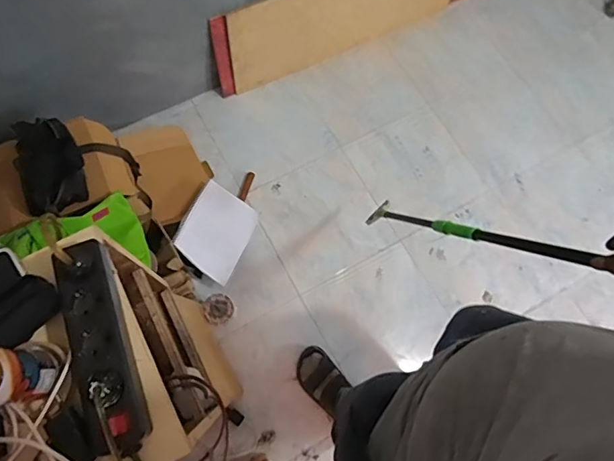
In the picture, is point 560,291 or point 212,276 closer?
point 212,276

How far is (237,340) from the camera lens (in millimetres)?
1391

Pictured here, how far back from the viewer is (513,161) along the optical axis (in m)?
1.661

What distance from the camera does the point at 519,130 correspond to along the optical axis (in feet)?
5.579

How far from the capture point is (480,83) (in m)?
1.734

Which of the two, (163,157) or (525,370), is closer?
(525,370)

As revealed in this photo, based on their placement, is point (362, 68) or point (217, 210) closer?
point (217, 210)

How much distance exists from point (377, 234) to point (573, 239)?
59.7 centimetres

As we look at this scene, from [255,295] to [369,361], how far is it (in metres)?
0.381

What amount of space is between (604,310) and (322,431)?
902mm

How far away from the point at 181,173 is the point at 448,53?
1061mm

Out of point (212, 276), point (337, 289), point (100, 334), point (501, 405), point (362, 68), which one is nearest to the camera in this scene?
point (501, 405)

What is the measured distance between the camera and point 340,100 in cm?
164.3

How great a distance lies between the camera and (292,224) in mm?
1549

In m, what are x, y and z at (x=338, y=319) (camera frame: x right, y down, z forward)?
(0.091, 0.266, 1.488)

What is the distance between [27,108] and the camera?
124.5 centimetres

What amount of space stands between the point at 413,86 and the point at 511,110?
351 mm

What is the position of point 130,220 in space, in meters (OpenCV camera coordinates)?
(-0.415, -0.024, 1.088)

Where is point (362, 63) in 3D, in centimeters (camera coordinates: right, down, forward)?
(19.4, -59.9, 167.7)

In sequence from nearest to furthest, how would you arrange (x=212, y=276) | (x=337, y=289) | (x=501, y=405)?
(x=501, y=405)
(x=212, y=276)
(x=337, y=289)

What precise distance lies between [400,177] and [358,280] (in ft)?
1.254

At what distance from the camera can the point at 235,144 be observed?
1600mm

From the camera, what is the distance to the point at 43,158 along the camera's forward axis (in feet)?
3.275
